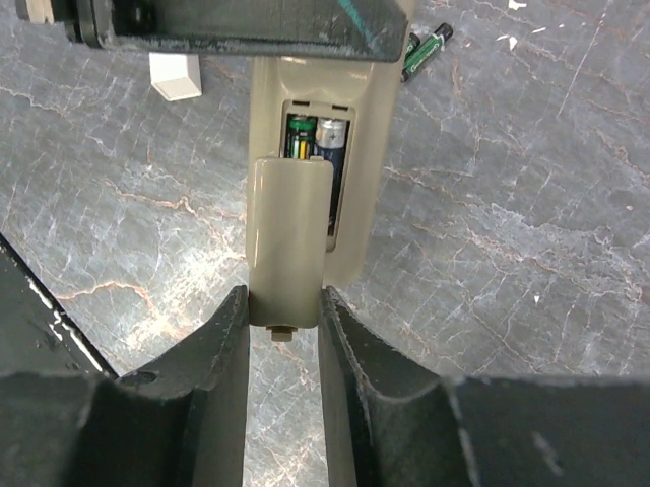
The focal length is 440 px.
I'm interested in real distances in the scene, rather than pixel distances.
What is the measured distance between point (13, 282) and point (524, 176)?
0.343m

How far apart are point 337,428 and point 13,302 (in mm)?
293

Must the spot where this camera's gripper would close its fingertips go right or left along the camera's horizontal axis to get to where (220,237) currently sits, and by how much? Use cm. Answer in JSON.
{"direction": "left", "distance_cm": 5.5}

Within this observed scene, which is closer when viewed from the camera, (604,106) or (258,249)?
(258,249)

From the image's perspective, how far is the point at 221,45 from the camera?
0.120m

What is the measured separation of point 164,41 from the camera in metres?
0.116

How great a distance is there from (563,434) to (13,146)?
0.368m

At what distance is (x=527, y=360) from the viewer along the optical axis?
265mm

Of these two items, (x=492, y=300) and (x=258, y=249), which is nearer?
(x=258, y=249)

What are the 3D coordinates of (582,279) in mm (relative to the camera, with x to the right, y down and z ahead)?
(150, 21, 268)

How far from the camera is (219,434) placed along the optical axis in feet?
0.235

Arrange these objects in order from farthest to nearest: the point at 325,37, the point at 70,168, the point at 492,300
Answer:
the point at 70,168, the point at 492,300, the point at 325,37

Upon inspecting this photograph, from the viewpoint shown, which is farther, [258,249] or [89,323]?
[89,323]

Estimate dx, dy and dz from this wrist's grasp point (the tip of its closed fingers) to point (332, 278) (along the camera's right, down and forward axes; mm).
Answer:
(16, -3, 32)

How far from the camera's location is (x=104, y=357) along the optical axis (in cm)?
27.9

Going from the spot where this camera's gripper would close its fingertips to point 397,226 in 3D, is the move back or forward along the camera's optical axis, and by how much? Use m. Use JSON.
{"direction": "forward", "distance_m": 0.128}

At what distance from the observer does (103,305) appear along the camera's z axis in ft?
0.926

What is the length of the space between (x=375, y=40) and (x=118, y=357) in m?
0.253

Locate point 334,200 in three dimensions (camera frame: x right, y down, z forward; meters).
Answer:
(0.003, -0.016, 0.160)

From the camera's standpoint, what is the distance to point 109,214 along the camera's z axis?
288mm

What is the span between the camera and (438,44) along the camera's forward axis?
27.8 cm

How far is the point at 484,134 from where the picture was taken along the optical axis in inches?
10.99

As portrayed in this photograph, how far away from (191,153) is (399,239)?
0.486ft

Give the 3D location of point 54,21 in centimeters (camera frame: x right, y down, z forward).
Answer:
(-6.9, -5.7, 10.6)

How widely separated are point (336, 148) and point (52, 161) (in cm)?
24.6

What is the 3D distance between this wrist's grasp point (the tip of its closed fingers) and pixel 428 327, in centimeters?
14.6

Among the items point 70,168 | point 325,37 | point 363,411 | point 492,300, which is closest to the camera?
point 363,411
